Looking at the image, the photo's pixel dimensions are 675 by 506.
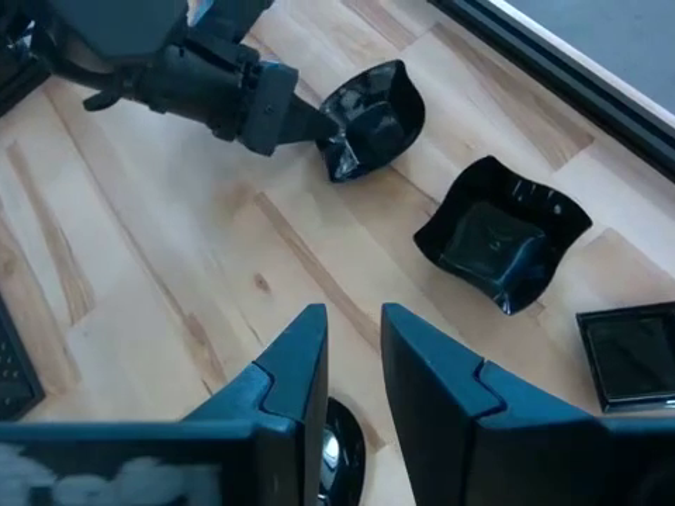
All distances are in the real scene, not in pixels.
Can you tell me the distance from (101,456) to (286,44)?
46.8 cm

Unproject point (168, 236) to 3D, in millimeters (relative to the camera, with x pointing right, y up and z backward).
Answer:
(-153, 15, -407)

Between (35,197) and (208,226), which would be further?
(35,197)

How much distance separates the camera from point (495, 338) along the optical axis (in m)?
0.324

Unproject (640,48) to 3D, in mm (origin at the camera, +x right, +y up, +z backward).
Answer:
(815, 551, -1248)

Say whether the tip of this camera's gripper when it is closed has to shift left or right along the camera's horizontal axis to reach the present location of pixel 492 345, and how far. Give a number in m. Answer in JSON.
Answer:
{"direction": "right", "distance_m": 0.101}

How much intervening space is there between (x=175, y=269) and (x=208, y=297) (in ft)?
0.144

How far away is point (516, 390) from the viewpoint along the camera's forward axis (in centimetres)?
6.8

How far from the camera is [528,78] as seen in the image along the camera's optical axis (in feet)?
1.239

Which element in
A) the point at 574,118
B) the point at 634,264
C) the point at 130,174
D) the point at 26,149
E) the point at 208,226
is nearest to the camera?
the point at 634,264

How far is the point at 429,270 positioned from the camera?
0.348 metres

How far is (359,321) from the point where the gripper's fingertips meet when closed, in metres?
0.241

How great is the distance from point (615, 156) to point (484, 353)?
17.6 centimetres

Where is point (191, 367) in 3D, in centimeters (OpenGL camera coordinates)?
(-11.7, -9.2, -36.5)

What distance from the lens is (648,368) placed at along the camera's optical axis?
0.953 feet

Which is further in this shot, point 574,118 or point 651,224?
point 574,118

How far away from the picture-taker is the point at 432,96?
392mm

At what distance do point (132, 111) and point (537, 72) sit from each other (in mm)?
383

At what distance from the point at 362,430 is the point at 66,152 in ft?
1.327

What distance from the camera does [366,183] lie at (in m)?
0.381

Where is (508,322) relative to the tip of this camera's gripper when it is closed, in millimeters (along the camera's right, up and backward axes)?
(113, -31, -215)

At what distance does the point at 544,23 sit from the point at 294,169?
1.284 m

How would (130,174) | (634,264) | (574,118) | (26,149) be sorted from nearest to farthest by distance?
1. (634,264)
2. (574,118)
3. (130,174)
4. (26,149)

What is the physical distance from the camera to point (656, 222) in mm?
323

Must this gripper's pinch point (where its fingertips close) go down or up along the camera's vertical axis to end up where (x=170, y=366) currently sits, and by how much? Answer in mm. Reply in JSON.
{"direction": "down", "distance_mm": 75}

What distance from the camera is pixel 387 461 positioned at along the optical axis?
1.031 feet

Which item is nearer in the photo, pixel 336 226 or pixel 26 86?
pixel 336 226
